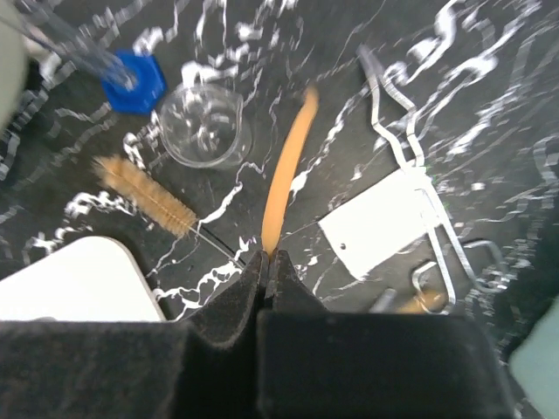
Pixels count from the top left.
the point at x=554, y=358 further than 50 cm from cam
Write 1 for yes and 0 for no.
Answer:
0
distance the point at x=362, y=29 and the point at x=379, y=204
Answer:
Around 14.8 cm, point to point.
What is the distance between the camera and the point at x=379, y=204?
Answer:
It's about 31.7 cm away.
Between the point at x=120, y=58 and the point at x=553, y=30, what's the distance?
Answer:
It's about 36.1 cm.
does the point at x=99, y=223 sit further than 20 cm away from the lens
Write 1 for yes and 0 for no.
Answer:
1
Give me the range from the camera to the point at x=120, y=58.
Answer:
I'd estimate 32.5 cm.
